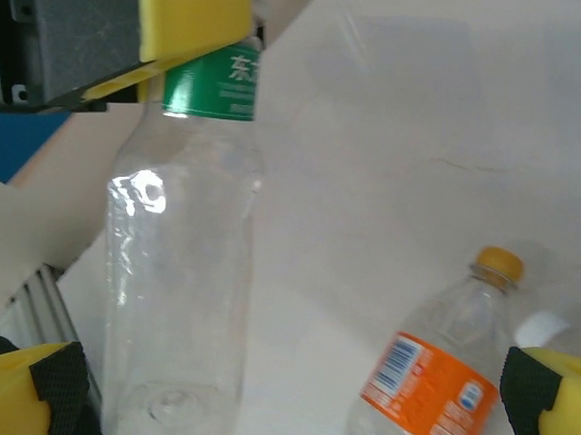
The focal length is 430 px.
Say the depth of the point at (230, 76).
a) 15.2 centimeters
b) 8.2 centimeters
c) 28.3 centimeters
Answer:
a)
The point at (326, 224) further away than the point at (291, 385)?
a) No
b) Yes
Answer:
b)
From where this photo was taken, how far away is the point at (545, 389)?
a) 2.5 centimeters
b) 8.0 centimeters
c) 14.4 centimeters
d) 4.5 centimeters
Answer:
b)
